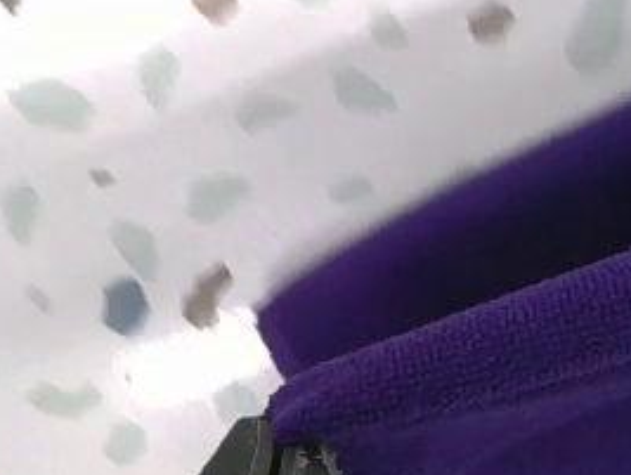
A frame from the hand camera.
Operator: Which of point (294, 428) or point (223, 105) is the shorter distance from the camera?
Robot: Point (294, 428).
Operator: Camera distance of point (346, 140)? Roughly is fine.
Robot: 23 centimetres.
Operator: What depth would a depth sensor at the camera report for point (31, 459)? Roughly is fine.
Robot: 26 centimetres.
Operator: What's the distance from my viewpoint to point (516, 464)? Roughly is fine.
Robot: 22 centimetres.
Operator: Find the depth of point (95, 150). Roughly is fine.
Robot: 23 centimetres.
